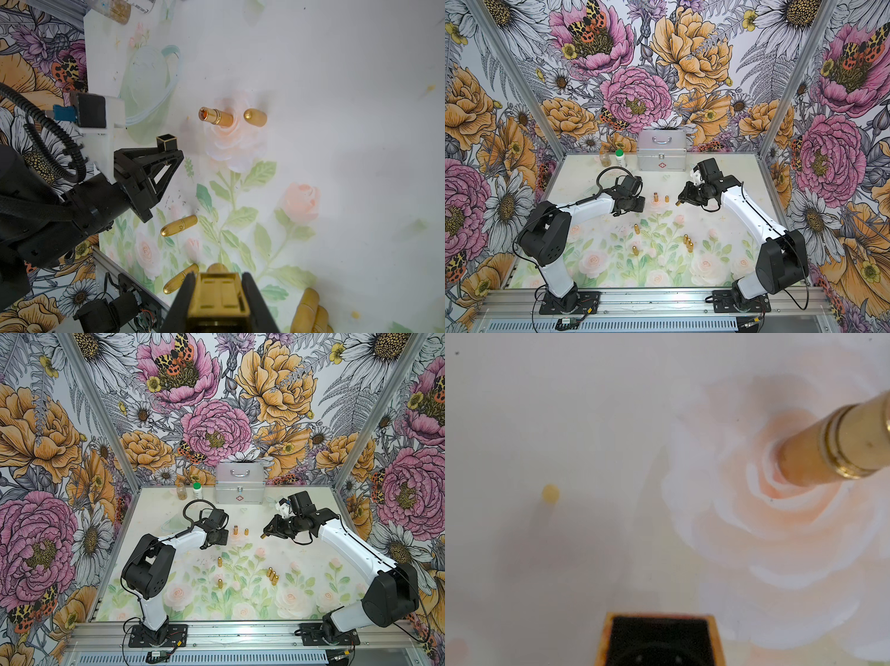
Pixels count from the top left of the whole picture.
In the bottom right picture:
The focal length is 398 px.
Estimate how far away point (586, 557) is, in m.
0.137
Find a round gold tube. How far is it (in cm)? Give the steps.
Pixel: (865, 437)
Edges: (855, 405), (874, 471)
Apparent size = √((874 − 855)² + (471 − 405)²) = 69 px
True size ≈ 1.7 cm
Distance = focal length × true size ÷ apparent size = 398 × 1.7 ÷ 69 = 9.8 cm
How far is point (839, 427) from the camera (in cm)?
10.6
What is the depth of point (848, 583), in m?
0.145
